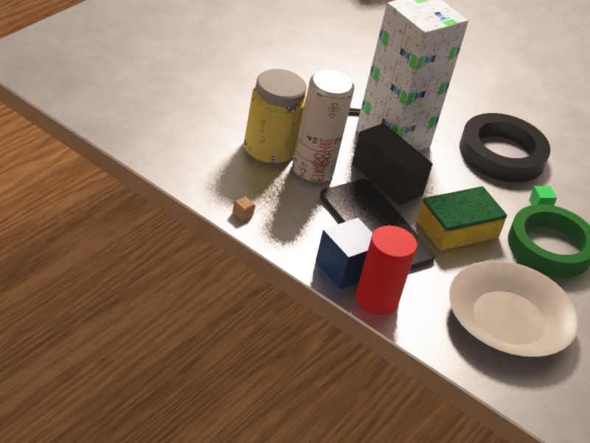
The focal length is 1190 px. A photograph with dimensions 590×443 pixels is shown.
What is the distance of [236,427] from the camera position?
1982mm

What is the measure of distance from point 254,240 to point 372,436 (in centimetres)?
76.8

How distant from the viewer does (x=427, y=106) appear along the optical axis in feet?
4.858

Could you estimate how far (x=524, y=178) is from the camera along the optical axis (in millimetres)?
1516

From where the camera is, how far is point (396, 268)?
4.100ft

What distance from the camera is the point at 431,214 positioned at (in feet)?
4.567

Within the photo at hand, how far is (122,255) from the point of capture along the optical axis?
7.363ft

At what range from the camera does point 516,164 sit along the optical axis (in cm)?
150.5

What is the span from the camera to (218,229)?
1.359 meters

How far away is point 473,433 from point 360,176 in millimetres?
756

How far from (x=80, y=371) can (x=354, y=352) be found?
491mm

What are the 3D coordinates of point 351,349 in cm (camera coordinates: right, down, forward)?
(10.2, 23.2, 216.0)

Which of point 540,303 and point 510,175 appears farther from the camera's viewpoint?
point 510,175

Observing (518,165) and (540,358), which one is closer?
(540,358)

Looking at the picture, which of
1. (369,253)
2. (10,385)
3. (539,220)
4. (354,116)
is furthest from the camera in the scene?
(10,385)

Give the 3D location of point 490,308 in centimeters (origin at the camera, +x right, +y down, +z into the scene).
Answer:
(21.8, 9.7, 132.6)

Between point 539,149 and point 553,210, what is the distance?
0.121 meters
